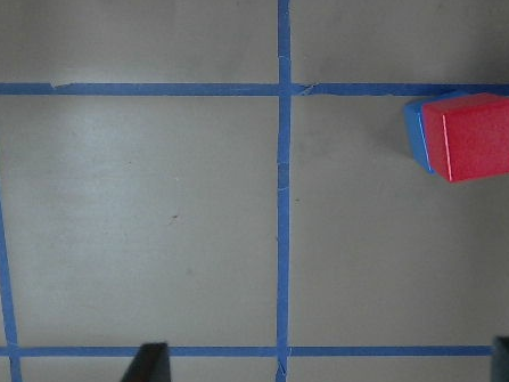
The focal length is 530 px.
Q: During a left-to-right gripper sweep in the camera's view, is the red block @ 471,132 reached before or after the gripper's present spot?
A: after
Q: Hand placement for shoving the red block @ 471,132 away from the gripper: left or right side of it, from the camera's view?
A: left
